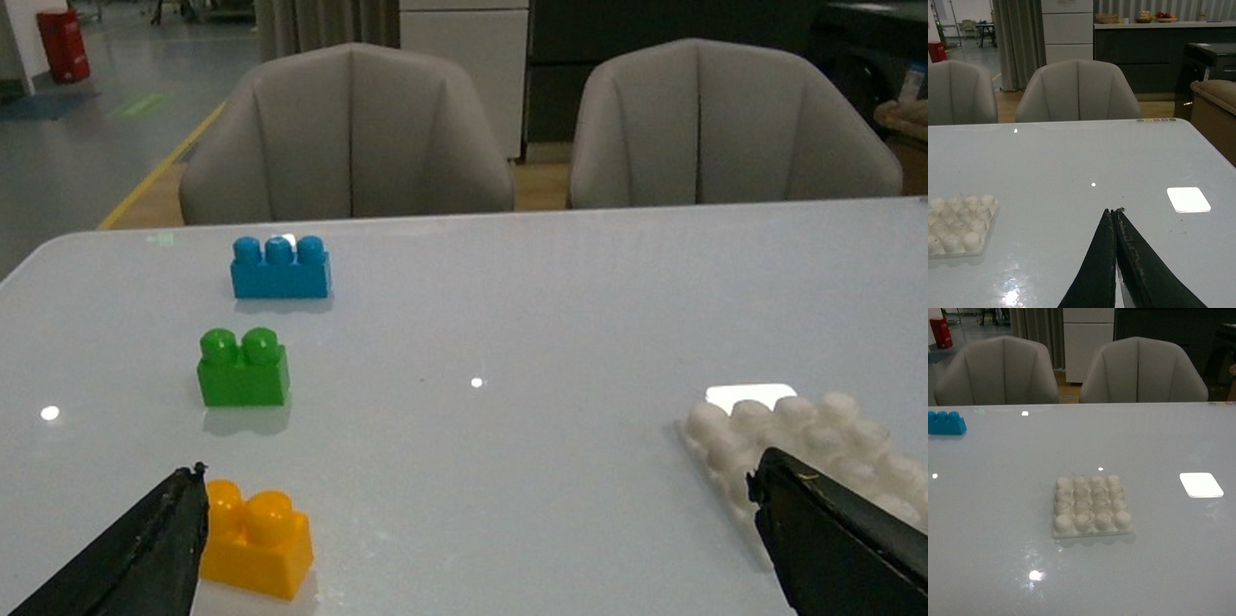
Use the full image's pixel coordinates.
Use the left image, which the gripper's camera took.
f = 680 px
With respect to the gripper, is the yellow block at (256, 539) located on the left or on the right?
The yellow block at (256, 539)? left.
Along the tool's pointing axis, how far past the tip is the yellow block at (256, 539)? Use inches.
The yellow block at (256, 539) is 7.0 in ahead.
